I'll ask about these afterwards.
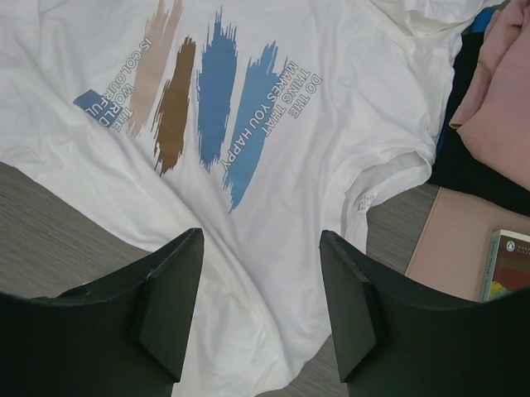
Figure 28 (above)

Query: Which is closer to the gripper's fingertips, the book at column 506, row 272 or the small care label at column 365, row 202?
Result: small care label
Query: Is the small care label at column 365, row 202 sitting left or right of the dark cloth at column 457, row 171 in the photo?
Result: left
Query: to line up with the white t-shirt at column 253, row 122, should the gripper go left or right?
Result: left
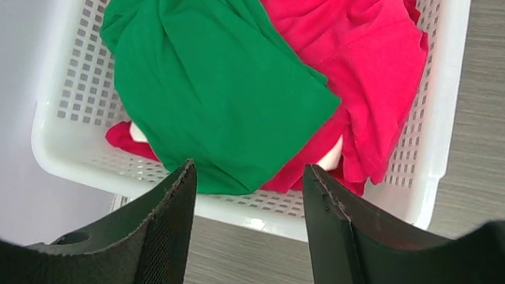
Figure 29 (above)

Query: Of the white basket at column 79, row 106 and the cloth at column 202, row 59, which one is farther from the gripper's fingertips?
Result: white basket
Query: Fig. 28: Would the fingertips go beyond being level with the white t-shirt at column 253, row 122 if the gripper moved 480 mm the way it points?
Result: Yes
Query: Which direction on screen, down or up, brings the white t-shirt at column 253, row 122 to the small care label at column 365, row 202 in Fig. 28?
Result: down
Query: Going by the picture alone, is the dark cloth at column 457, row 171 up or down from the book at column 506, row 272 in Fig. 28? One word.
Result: up
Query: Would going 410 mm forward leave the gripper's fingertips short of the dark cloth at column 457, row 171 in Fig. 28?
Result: No
